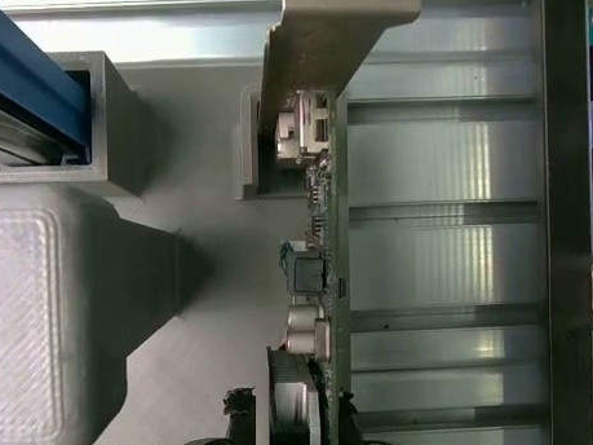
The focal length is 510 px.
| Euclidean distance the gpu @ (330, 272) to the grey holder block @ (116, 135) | 8.2 cm |
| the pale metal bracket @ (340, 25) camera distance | 7.8 cm |
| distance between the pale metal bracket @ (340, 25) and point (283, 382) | 8.2 cm |
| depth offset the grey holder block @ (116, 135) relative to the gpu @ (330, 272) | 3.4 cm |
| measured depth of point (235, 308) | 18.8 cm |
